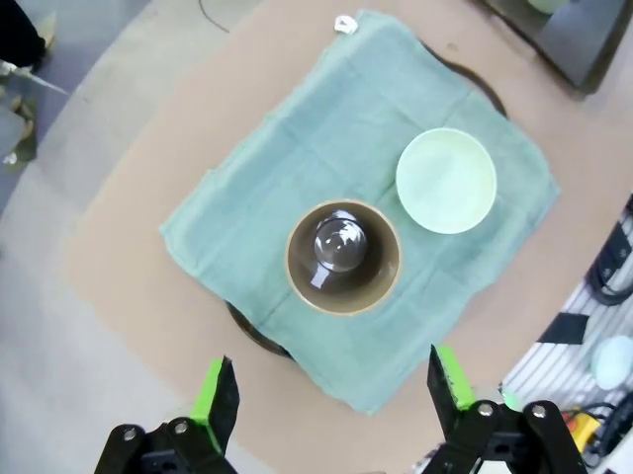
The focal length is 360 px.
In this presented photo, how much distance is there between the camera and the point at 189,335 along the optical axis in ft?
1.446

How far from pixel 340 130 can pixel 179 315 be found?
0.310m

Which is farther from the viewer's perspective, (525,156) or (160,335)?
(160,335)

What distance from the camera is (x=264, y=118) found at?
16.65 inches

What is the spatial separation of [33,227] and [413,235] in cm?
177.2

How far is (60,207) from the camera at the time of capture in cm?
135.8

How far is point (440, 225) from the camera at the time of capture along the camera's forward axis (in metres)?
0.364

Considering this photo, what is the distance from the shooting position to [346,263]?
42.3cm

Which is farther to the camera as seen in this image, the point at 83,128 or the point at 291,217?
the point at 83,128

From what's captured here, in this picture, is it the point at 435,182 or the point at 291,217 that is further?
the point at 291,217

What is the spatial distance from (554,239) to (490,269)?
124 mm

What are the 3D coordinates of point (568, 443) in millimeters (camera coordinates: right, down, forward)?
(66, 52, 66)

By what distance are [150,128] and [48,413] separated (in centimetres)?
185.0

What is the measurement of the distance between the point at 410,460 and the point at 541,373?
1.074ft

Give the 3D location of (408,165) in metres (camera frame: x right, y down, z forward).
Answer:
(0.100, -0.083, 0.369)

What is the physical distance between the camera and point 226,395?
0.397 feet

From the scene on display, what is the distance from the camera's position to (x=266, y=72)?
420 millimetres

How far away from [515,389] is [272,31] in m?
0.721

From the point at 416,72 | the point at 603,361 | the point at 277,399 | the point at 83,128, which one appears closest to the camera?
the point at 416,72

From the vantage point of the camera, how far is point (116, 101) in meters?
1.335

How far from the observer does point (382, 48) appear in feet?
1.292

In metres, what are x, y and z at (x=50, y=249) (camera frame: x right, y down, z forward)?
(-1.231, 0.030, 1.356)

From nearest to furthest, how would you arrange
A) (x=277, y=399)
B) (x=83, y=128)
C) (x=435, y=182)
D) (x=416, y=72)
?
(x=435, y=182)
(x=416, y=72)
(x=277, y=399)
(x=83, y=128)
